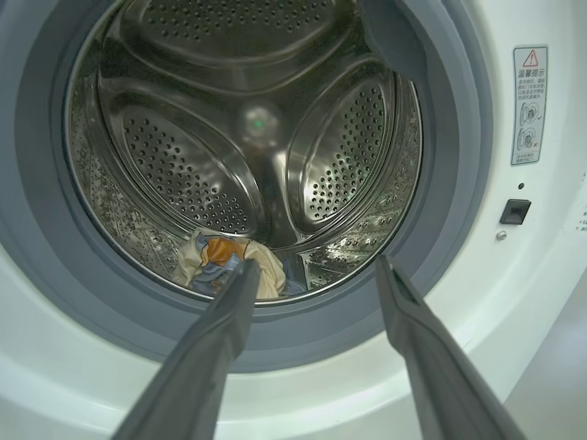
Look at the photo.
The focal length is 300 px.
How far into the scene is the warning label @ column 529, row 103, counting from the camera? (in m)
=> 0.171
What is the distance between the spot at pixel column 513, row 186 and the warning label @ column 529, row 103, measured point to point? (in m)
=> 0.056
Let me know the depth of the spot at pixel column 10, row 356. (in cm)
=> 22.2
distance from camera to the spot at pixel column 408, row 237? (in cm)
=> 23.6
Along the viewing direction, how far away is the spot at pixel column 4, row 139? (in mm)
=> 147
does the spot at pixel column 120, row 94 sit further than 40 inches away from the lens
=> no
